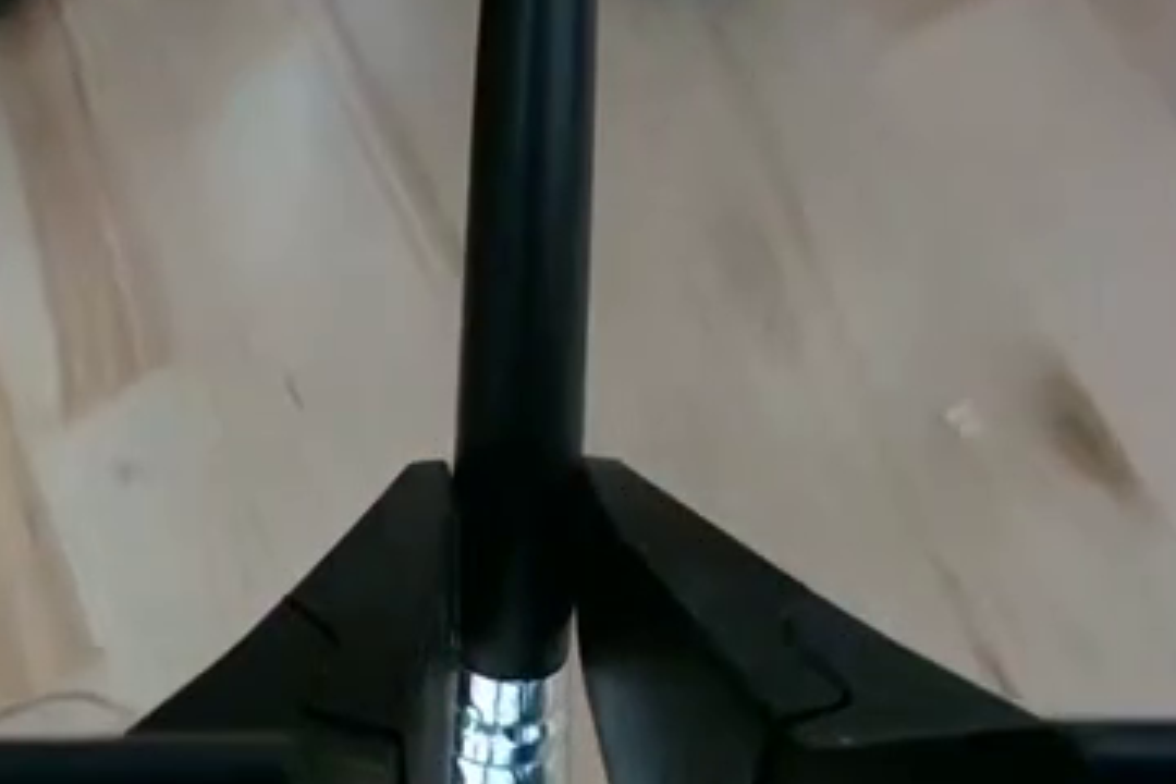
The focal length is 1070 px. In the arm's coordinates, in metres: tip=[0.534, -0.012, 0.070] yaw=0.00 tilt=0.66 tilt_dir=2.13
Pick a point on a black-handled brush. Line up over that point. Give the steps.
Black-handled brush: pixel (527, 148)
Going straight down, the gripper lands at: (539, 528)
Offset right in the picture: about 0.005 m
Offset up in the picture: about 0.034 m
Picture right, in the arm's axes = (cos(yaw), sin(yaw)) = (cos(0.00), sin(0.00)) = (1.000, 0.000)
Picture up, in the arm's axes = (-sin(yaw), cos(yaw)) = (0.000, 1.000)
Move = offset right * picture right + offset up * picture up = 0.005 * (1.000, 0.000) + 0.034 * (0.000, 1.000) = (0.005, 0.034) m
Goal = tip + move = (0.534, -0.012) + (0.005, 0.034) = (0.539, 0.022) m
Distance to move = sqrt(0.005^2 + 0.034^2) = 0.034 m
Lined up before moving (within 0.02 m)? 0.034 >= 0.02, so no
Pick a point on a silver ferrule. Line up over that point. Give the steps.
Silver ferrule: pixel (504, 720)
Going straight down, the gripper lands at: (539, 528)
Offset right in the picture: about -0.002 m
Offset up in the picture: about -0.018 m
Picture right, in the arm's axes = (cos(yaw), sin(yaw)) = (cos(0.00), sin(0.00)) = (1.000, 0.000)
Picture up, in the arm's axes = (-sin(yaw), cos(yaw)) = (0.000, 1.000)
Move = offset right * picture right + offset up * picture up = -0.002 * (1.000, 0.000) + (-0.018) * (0.000, 1.000) = (-0.002, -0.018) m
Goal = tip + move = (0.534, -0.012) + (-0.002, -0.018) = (0.532, -0.030) m
Distance to move = sqrt((-0.002)^2 + (-0.018)^2) = 0.018 m
Lined up before moving (within 0.02 m)? 0.018 < 0.02, so yes
